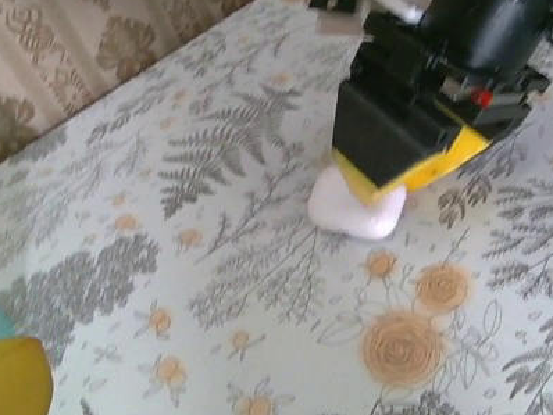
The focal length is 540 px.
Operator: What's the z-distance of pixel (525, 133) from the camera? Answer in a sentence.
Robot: The depth is 35.5 cm.
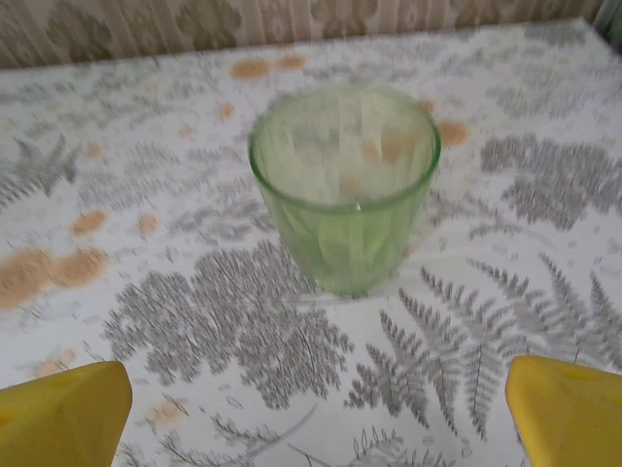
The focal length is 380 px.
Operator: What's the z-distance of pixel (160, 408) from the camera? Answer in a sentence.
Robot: The depth is 19.2 cm.
